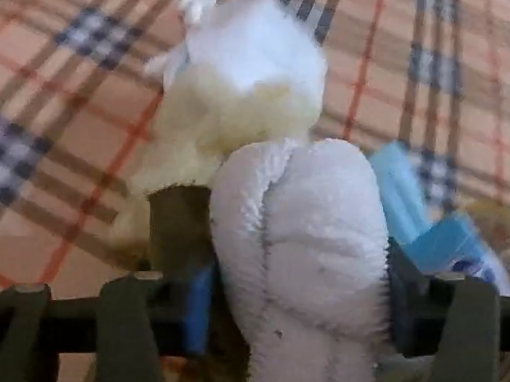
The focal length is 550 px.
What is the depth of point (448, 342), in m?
0.08
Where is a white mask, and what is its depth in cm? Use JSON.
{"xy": [258, 45], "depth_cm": 25.1}
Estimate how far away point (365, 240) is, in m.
0.12
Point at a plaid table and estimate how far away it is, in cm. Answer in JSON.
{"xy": [24, 96], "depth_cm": 23.7}
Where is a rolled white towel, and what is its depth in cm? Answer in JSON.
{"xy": [302, 250], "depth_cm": 12.5}
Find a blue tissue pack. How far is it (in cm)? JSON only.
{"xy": [440, 242], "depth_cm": 19.5}
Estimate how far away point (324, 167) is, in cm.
13.1
